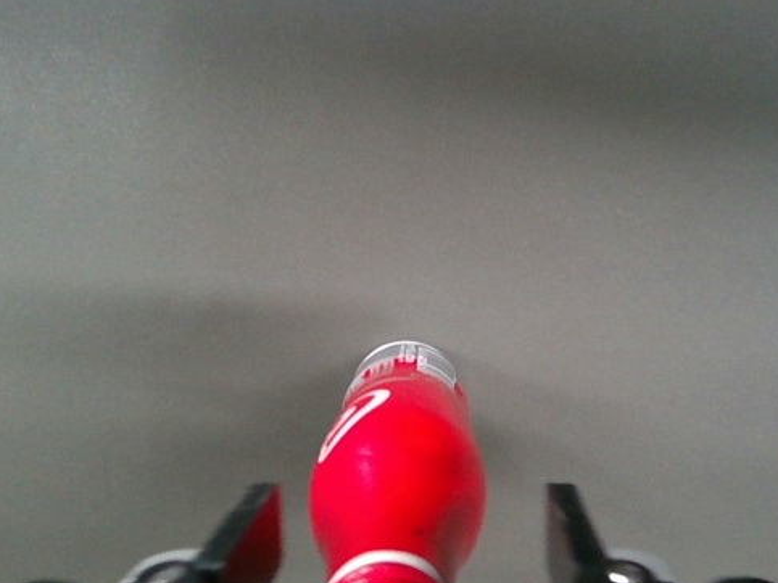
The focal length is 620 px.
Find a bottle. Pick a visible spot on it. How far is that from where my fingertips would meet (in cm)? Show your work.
Where the fingertips would meet: at (404, 507), depth ~ 15.5 cm
Bottle: at (398, 487), depth ~ 14.6 cm
Ahead = object depth - fingertip depth = 14.6 - 15.5 = -0.9 cm
Right of the fingertips ~ -0.1 cm
Down from the fingertips ~ -0.8 cm
Distance = sqrt(ahead**2 + right**2 + down**2) = sqrt((-0.9)**2 + (-0.1)**2 + (-0.8)**2) = 1.2 cm
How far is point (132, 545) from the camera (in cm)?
27.4
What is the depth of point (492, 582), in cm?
28.5
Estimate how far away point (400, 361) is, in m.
0.243
